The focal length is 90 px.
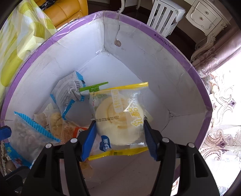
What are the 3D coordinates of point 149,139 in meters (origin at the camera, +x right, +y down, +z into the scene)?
(0.031, 0.042, 0.087)

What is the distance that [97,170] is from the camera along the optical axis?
0.15 metres

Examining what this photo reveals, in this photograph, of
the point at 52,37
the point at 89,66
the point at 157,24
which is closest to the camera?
the point at 52,37

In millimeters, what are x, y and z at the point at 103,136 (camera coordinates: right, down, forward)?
(-19, 41, 97)

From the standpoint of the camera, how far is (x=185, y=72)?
4.09 inches

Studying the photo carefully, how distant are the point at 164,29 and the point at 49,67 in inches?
37.86

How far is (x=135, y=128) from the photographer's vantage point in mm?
102

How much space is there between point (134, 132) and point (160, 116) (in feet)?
0.37

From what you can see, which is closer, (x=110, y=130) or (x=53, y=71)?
(x=110, y=130)

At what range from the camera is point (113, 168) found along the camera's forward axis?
157 millimetres

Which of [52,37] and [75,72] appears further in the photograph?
[75,72]

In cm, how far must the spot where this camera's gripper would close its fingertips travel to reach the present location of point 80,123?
9.3

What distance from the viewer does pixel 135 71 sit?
0.20 meters

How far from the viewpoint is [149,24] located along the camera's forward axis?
679mm

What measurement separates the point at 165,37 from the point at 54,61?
122.7 cm

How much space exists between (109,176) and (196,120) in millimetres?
203

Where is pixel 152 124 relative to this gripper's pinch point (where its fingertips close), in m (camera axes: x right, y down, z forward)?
(0.068, 0.018, 0.055)

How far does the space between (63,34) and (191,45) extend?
1566 mm

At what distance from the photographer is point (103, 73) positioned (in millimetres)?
201

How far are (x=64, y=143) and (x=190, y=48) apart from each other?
1.55 metres

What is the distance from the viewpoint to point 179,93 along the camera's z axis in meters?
0.14

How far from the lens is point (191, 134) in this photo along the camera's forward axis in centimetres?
9.9

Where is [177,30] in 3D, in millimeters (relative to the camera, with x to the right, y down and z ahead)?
(847, -1023, 891)

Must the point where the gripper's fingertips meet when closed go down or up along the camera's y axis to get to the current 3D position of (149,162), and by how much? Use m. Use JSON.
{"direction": "down", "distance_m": 0.073}

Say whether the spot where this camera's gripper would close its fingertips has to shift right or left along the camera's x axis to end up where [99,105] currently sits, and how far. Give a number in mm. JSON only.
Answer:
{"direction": "left", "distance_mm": 27}

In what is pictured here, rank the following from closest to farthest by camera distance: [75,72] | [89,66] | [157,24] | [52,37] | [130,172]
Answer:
[52,37] → [130,172] → [75,72] → [89,66] → [157,24]

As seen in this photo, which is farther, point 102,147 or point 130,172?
point 130,172
